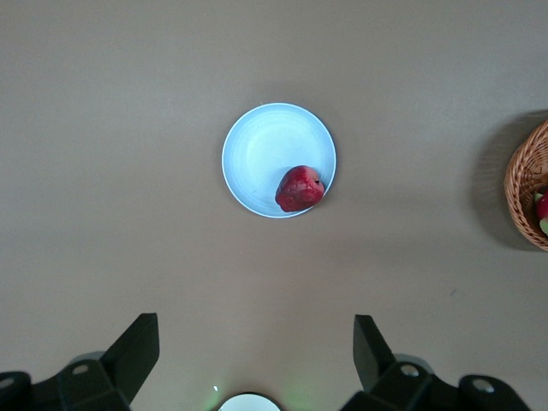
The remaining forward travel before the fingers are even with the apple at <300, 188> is 38 cm.
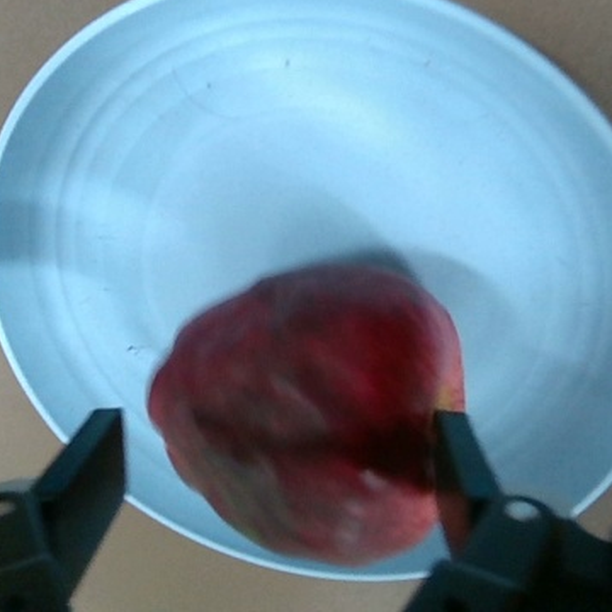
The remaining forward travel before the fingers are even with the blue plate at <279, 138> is 4 cm.
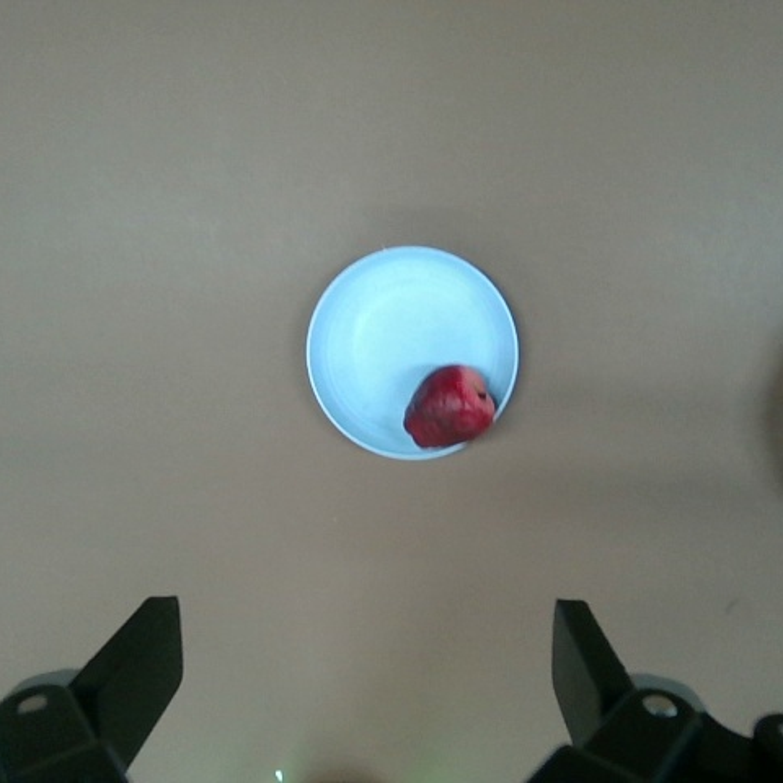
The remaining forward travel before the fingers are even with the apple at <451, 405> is 40 cm.
